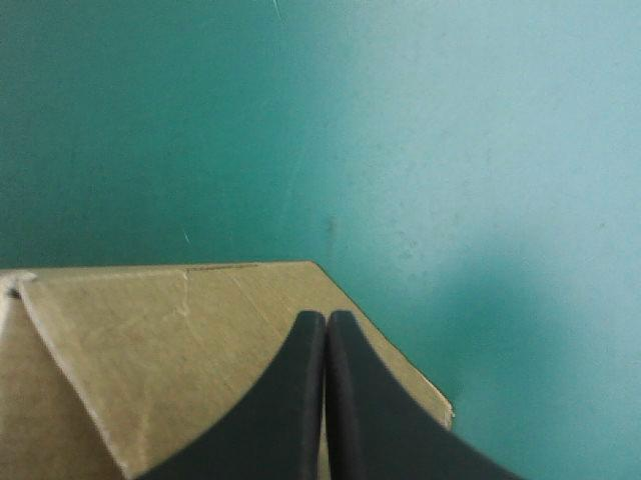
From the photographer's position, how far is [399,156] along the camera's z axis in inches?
10.61

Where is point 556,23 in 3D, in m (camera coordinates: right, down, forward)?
(0.119, -0.097, 0.250)

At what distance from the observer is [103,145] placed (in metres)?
0.337

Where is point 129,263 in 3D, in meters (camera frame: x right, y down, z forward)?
(-0.122, 0.030, 0.321)

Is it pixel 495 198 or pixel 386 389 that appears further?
pixel 495 198

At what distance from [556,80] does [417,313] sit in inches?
5.35

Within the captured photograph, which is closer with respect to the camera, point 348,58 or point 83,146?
point 348,58

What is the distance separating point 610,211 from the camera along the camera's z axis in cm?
23.4

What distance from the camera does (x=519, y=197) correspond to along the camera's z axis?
24.7 centimetres

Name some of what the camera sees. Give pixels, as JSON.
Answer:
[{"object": "box", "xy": [151, 350]}]

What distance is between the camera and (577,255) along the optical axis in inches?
9.31

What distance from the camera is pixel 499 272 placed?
9.72 inches

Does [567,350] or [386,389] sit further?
[567,350]

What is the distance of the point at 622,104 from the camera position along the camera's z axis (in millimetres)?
237

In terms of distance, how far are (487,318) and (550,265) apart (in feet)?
0.129

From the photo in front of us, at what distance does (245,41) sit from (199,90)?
0.042 m

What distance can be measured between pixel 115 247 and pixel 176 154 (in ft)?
0.242

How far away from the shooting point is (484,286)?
0.816 feet
